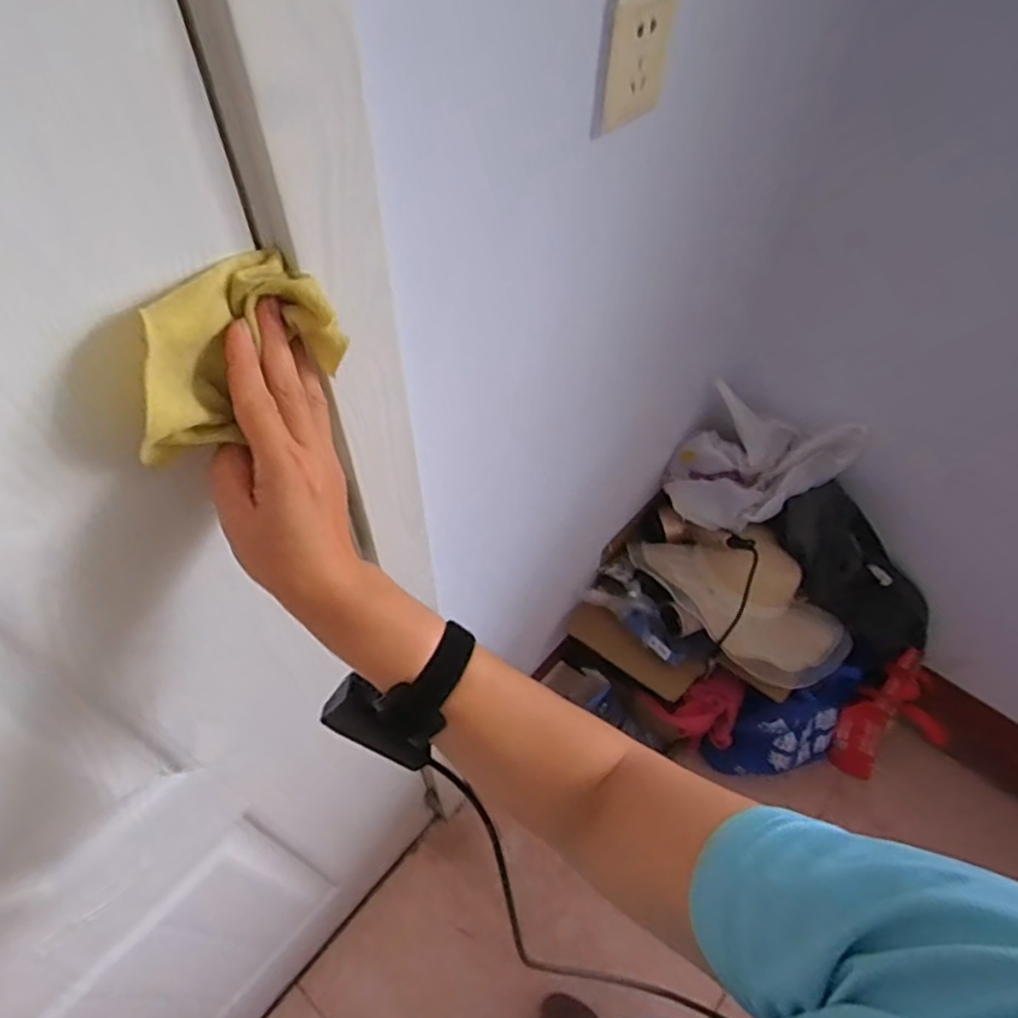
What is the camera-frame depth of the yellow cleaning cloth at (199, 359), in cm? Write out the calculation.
Edges: (242, 253), (242, 444)
True size parallel to the image plane ≈ 9.8 cm
Apparent size = 444 − 253 = 191 px
Focal length ≈ 650 px
Depth = focal length × true size ÷ apparent size = 650 × 9.8 ÷ 191 = 33.4 cm
